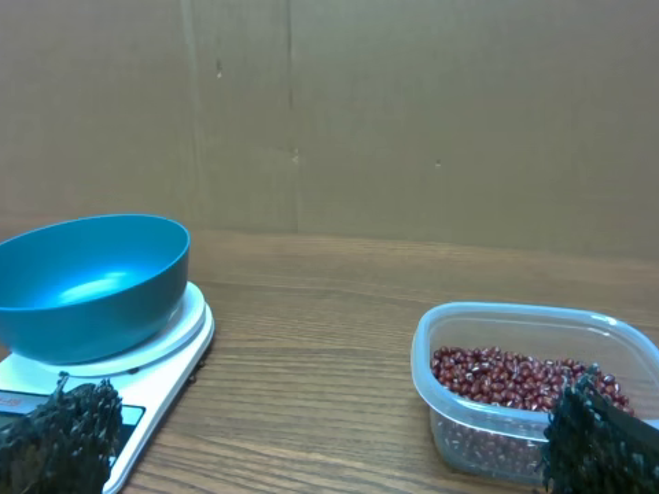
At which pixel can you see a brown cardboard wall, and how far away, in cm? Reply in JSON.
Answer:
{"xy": [453, 111], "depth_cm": 54.2}

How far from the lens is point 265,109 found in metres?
0.591

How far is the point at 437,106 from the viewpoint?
54.3 centimetres

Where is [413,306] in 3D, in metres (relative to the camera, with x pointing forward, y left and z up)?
(0.474, -0.090, -0.063)

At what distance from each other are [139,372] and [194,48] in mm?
424

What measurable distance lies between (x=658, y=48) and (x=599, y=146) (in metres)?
0.113

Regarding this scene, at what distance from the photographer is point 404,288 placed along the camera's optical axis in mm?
507

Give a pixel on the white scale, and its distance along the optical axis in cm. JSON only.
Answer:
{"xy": [164, 360], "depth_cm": 36.3}

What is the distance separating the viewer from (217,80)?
589mm

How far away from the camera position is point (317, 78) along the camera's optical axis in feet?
1.841

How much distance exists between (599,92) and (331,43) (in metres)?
0.317

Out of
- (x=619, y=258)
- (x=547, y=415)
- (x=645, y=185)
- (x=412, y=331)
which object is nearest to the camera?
(x=547, y=415)

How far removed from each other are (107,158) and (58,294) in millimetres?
329

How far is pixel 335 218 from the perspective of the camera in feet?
2.078

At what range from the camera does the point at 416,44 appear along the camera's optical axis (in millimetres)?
521

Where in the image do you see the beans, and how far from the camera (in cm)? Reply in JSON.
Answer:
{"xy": [522, 376], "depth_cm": 31.0}

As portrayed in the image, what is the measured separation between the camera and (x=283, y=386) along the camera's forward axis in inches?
14.51

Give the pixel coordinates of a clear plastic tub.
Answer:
(652,402)

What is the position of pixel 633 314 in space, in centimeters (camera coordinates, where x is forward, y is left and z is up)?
(45.1, -31.4, -7.0)

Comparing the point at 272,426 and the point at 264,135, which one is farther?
the point at 264,135

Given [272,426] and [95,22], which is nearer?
[272,426]

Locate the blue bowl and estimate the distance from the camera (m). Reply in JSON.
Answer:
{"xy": [76, 280], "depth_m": 0.423}
